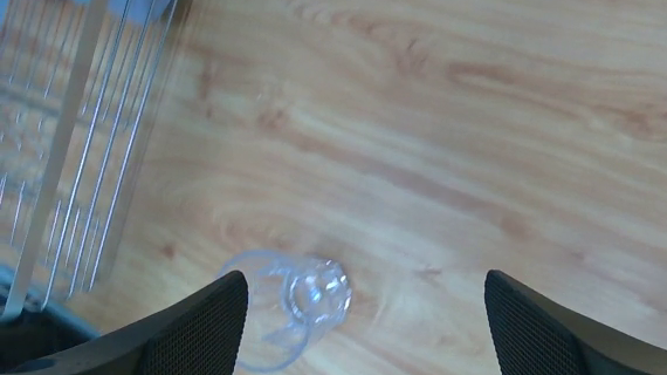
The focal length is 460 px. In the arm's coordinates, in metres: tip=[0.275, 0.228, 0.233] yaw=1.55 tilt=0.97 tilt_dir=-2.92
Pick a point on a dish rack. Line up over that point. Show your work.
Dish rack: at (78, 63)
Spot straight below the gripper: (462, 258)
Offset right in the picture ≈ -0.276 m
Offset up in the picture ≈ 0.152 m
Picture right, in the arm's axes = (cos(yaw), sin(yaw)) = (cos(1.55), sin(1.55)) = (0.021, 1.000)
Picture up, in the arm's axes = (-sin(yaw), cos(yaw)) = (-1.000, 0.021)
Move = offset right × picture right + offset up × picture up = -0.276 × (0.021, 1.000) + 0.152 × (-1.000, 0.021) = (-0.158, -0.273) m
Target = tip + move = (0.275, 0.228) + (-0.158, -0.273) = (0.117, -0.045) m
Length of the move = √((-0.158)² + (-0.273)²) = 0.315 m
Already lined up (within 0.02 m)? 0.315 ≥ 0.02, so no
